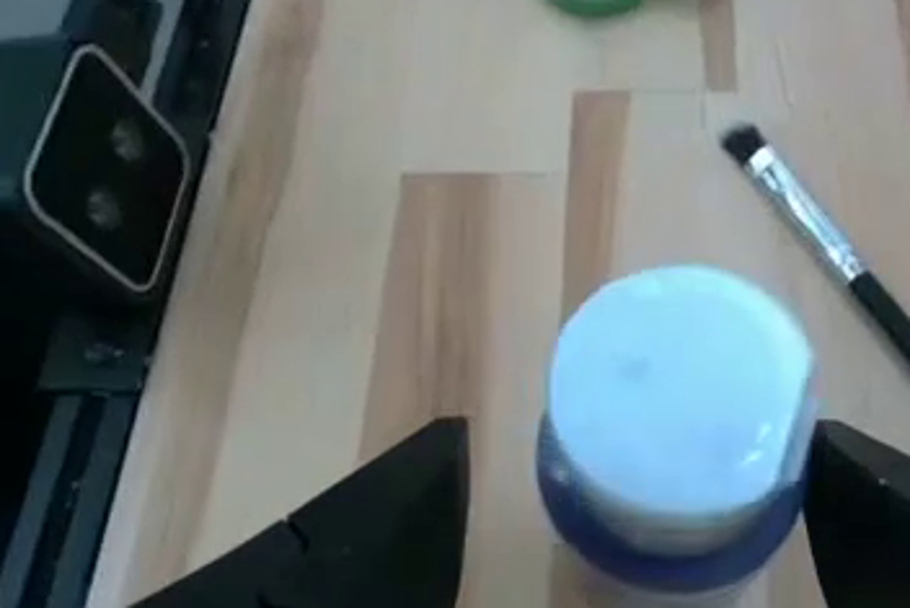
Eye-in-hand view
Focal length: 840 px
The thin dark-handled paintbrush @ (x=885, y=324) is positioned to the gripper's right.
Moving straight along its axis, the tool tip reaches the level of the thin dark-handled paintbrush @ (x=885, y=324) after 7.6 cm.
